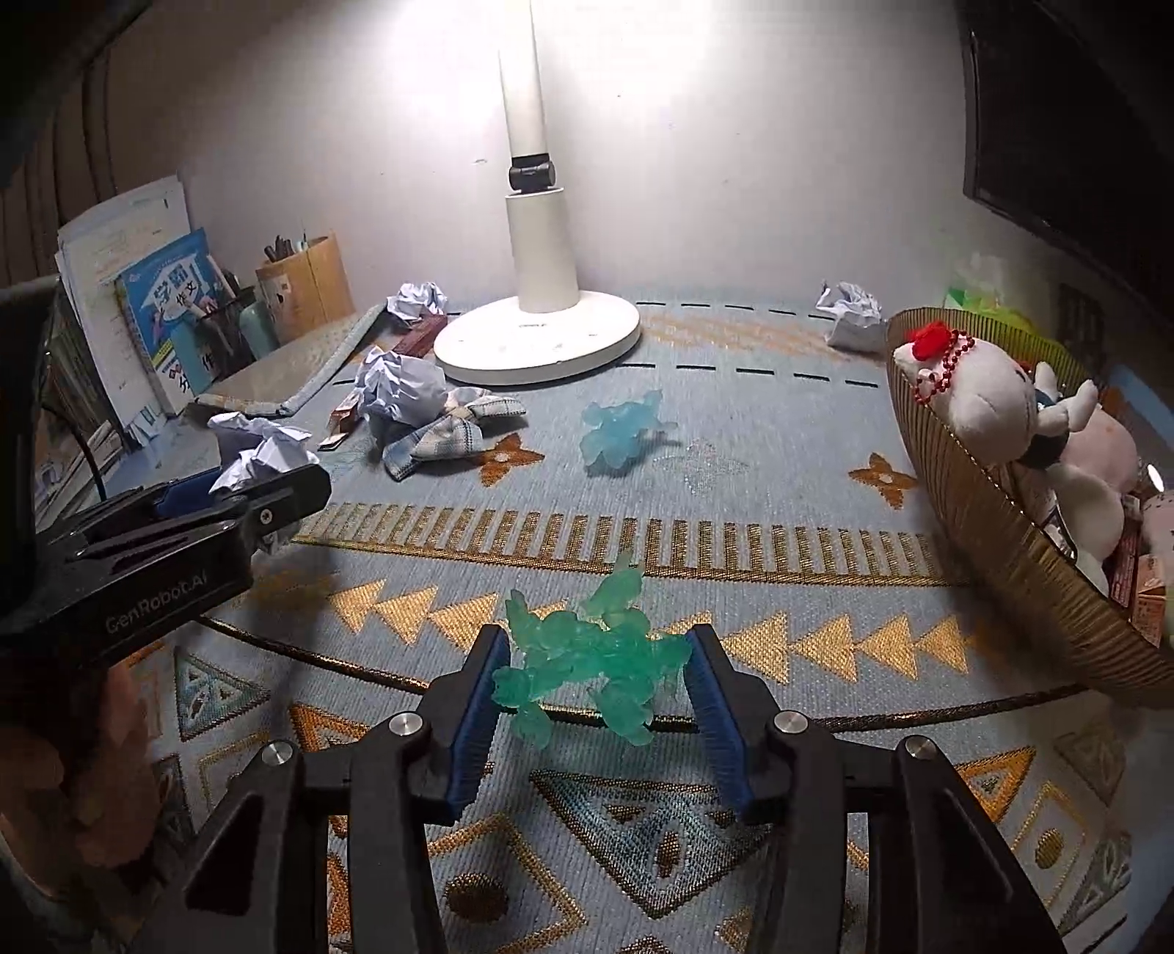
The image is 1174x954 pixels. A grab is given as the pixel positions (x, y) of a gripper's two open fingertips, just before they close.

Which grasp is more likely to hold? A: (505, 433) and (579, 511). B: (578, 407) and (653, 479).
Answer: B

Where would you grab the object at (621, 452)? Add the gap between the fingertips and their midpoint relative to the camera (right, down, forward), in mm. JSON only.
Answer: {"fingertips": [[544, 436], [695, 445]], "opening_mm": 76, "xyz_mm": [13, -40, 221]}

